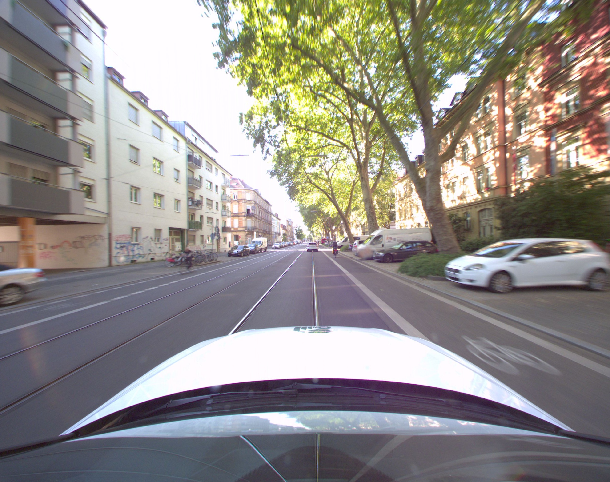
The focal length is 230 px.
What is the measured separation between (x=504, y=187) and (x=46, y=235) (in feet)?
120

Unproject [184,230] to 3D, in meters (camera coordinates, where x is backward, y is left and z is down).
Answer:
(-27.22, 14.84, -1.11)

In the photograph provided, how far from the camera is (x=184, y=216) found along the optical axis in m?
27.0

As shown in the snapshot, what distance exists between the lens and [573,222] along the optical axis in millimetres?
12171

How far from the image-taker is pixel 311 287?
7.56 metres

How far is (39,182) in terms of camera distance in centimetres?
1318

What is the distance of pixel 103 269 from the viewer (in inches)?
621

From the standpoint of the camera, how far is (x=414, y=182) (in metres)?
10.8

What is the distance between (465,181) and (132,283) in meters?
29.6

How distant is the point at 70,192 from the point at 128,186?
5.89m

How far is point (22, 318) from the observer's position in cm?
542

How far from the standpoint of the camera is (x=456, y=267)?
7056mm

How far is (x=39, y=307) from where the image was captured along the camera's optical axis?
21.8 feet

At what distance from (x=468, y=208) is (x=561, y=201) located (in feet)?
39.8

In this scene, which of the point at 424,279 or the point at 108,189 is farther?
the point at 108,189

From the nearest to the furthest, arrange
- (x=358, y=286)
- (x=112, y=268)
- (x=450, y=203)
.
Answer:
(x=358, y=286) → (x=112, y=268) → (x=450, y=203)

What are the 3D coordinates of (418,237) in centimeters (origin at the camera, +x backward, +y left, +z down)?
(-1823, -873, -15)

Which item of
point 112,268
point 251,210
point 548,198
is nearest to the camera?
point 548,198

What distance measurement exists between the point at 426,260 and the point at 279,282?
6223 mm

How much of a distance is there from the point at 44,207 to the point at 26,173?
99.2 inches

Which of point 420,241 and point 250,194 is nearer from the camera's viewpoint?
point 420,241

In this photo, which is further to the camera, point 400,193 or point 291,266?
point 400,193

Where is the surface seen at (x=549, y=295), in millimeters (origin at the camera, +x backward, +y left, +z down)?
(-5904, -6226, 1418)
